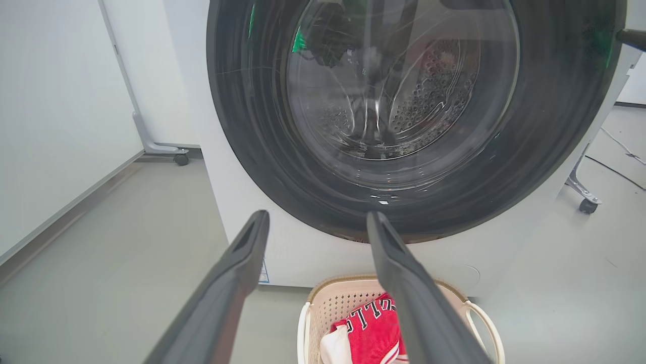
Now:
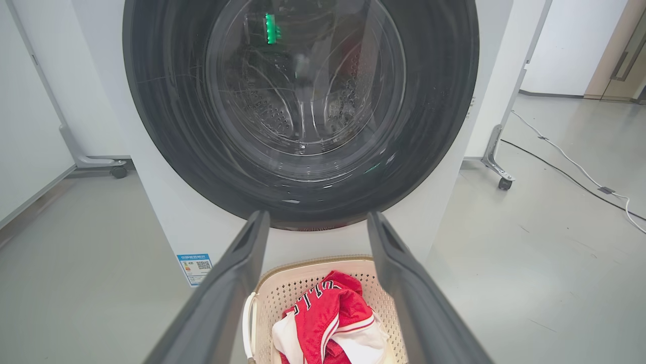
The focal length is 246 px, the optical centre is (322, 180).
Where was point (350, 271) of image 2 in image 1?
hidden
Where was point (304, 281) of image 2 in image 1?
[358, 295]
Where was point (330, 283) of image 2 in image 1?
[388, 302]
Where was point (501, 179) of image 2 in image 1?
[584, 200]
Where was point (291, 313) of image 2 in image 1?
[343, 328]
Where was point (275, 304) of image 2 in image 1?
[326, 314]
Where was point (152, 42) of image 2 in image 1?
[232, 31]
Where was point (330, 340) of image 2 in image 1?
out of view
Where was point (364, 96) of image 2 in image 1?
[449, 97]
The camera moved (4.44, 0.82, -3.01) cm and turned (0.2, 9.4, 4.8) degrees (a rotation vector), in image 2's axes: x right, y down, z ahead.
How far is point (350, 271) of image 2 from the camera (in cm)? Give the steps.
Match in image 1: hidden, so can't triangulate
Depth ≈ 51.8 cm
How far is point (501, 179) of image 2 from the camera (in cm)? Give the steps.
Match in image 1: (584, 200)
Lens distortion: too large to triangulate
Depth ≈ 103.6 cm
